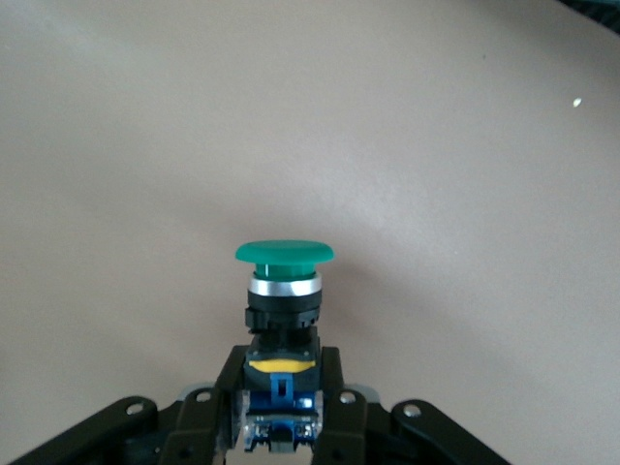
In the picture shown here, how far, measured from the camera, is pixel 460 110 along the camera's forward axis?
0.988 ft

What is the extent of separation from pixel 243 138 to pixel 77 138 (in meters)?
0.151

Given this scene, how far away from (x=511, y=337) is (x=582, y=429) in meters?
0.093

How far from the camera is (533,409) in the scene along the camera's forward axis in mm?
305

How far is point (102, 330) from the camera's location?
0.336 meters

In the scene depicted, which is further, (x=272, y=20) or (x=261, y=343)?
(x=272, y=20)

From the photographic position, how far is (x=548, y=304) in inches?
11.85

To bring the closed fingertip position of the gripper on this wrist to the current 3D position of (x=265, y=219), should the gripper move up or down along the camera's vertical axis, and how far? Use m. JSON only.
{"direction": "up", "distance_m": 0.072}

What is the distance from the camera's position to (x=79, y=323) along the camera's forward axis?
1.107 ft

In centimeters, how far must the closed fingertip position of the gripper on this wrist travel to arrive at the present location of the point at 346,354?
16.4

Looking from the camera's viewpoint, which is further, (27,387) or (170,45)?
(27,387)

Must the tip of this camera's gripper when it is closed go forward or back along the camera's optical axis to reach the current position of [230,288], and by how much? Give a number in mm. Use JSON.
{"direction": "forward", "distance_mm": 160}

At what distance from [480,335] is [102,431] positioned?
28.6 centimetres

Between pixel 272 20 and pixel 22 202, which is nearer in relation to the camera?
pixel 272 20

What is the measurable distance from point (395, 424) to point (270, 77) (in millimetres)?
284

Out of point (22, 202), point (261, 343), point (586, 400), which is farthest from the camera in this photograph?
point (22, 202)

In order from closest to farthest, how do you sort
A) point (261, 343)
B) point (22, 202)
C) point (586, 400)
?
1. point (261, 343)
2. point (586, 400)
3. point (22, 202)

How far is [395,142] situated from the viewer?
0.307 metres

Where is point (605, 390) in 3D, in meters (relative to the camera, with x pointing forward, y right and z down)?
(0.300, 0.236, 0.126)

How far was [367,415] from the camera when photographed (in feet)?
0.380

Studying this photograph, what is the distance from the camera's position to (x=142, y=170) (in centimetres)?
32.7

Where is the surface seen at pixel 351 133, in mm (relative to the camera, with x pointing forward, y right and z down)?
(310, 32, -83)

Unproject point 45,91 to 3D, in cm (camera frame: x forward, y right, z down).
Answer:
(33.2, -23.9, -12.7)

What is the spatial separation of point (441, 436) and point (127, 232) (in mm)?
310

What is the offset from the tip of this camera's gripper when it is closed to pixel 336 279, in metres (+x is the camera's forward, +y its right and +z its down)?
(0.152, 0.031, -0.022)

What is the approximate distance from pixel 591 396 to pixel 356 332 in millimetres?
196

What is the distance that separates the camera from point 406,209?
0.308m
